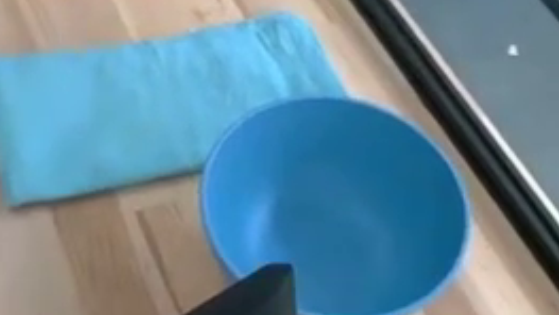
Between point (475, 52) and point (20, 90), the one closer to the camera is point (20, 90).
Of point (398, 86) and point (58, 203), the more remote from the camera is point (398, 86).
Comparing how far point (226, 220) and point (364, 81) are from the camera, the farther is point (364, 81).
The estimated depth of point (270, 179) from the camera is 43.1 centimetres.
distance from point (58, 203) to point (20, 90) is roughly 8.5 centimetres
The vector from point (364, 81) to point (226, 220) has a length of 19.3 centimetres.
